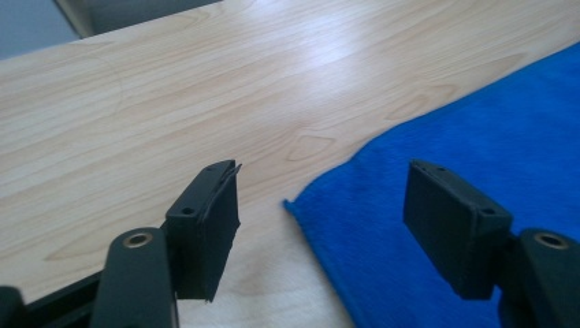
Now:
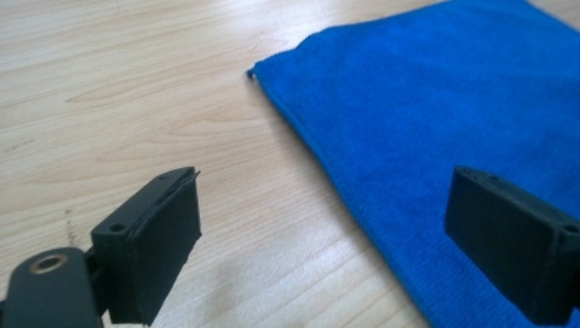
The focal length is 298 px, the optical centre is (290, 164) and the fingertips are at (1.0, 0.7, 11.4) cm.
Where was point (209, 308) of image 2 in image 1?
out of view
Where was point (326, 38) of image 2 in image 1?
[391, 144]
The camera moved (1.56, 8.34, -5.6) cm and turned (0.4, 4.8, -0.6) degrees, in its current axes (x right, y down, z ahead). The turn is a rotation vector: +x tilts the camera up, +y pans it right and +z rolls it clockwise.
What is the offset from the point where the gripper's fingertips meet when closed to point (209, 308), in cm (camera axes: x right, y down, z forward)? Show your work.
In image 1: out of view, so can't triangulate
Depth by eye ≈ 12.4 cm
Right of the camera = (x − centre x) × depth / focal length = (209 − 290) × 12.4 / 298 = -3.4 cm
Down from the camera = (y − centre y) × depth / focal length = (308 − 164) × 12.4 / 298 = 6.0 cm
From the fingertips = (right, down, depth) − fingertips = (-3.4, 6.0, 12.4) − (1.0, 0.7, 11.4) = (-4.4, 5.3, 1.0) cm
Would closing now pinch that exact spot? no
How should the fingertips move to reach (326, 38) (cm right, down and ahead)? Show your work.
In image 1: (391, 144)
Lens distortion: small
Corrected for the turn = (391, 144) rotated by (-0.4, -4.8, 0.6) degrees = (364, 147)
Shift in y = 147 − 38 = 109 px
Pixels from centre = 147 − 164 = -17 px
Depth = (focal length × move down − pixels from centre × move ahead) / shift = (298 × 8.34 − (-17) × (-5.6)) / 109 = (2485.32 − 95.2) / 109 = 2390.12 / 109 = 21.9 cm
Right of the camera = (x − centre x) × depth / focal length = (326 − 290) × 21.9 / 298 = 2.6 cm
Down from the camera = (y − centre y) × depth / focal length = (38 − 164) × 21.9 / 298 = -9.3 cm
From the fingertips = (right, down, depth) − fingertips = (2.6, -9.3, 21.9) − (1.0, 0.7, 11.4) = (1.6, -10.0, 10.5) cm
Would closing now pinch that exact spot? no
